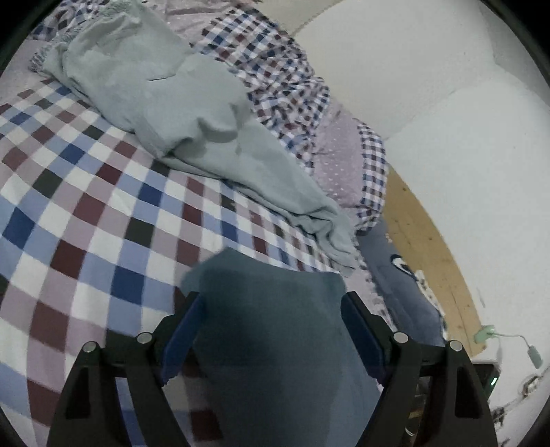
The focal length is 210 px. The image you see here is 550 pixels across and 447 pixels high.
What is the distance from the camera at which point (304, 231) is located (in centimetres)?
44.0

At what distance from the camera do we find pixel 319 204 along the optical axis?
1.395 ft

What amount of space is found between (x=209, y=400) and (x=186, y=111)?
311 mm

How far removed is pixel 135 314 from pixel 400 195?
134.8cm

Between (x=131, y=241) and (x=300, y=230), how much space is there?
331mm

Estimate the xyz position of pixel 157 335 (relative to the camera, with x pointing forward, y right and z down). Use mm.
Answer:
(71, -47, 40)

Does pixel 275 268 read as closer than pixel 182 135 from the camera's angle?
No

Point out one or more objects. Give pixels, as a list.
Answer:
- checked bedspread (86, 193)

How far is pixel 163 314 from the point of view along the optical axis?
0.434 feet

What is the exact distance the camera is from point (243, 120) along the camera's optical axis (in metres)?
0.384

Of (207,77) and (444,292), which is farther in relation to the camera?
(444,292)

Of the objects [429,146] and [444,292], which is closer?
[444,292]

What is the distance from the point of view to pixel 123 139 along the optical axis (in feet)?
0.592

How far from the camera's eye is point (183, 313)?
0.089 m

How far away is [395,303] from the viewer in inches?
25.78

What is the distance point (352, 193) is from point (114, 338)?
30.08 inches

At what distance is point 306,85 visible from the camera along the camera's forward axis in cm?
62.1

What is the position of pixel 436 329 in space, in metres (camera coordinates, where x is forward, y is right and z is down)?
(0.520, 0.579, 0.318)
